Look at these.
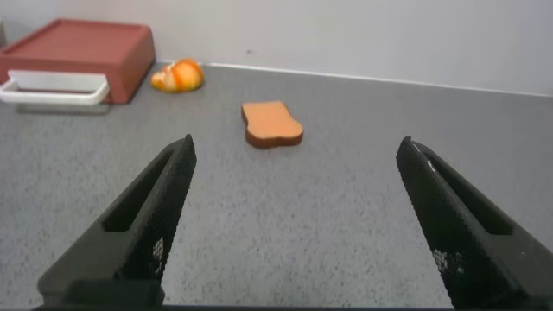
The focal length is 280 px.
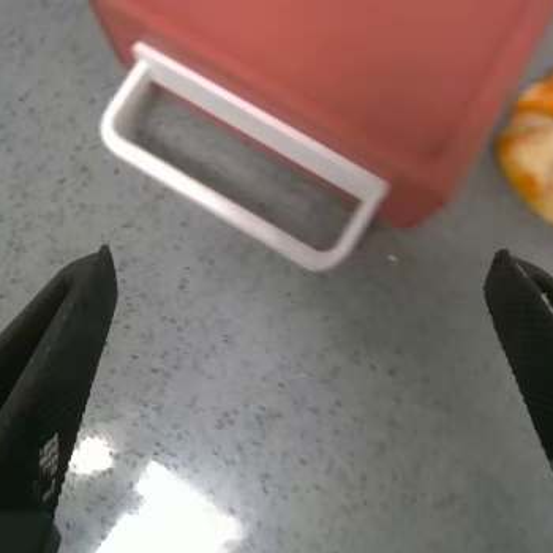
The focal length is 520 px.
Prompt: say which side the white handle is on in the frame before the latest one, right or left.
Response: left

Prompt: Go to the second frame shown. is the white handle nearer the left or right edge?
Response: left

